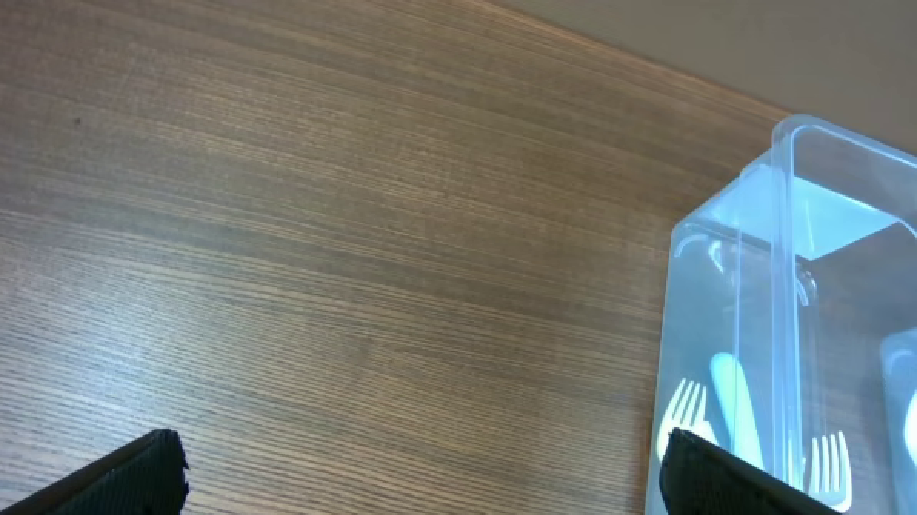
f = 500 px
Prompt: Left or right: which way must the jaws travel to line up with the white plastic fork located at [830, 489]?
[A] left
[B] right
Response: B

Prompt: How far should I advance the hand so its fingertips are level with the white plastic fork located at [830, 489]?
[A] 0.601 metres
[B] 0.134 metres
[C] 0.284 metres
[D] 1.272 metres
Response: B

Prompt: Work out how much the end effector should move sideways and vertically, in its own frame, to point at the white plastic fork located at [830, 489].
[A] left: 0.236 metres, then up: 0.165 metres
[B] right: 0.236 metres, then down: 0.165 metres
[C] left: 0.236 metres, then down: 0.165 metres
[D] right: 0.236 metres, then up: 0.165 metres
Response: B

